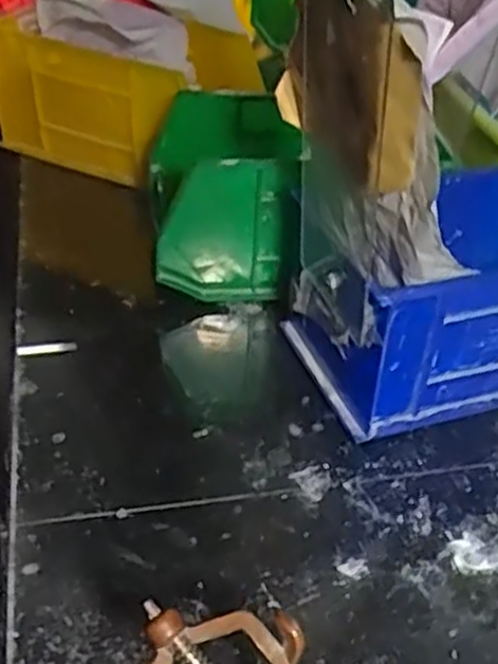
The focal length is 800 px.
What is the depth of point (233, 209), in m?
0.433
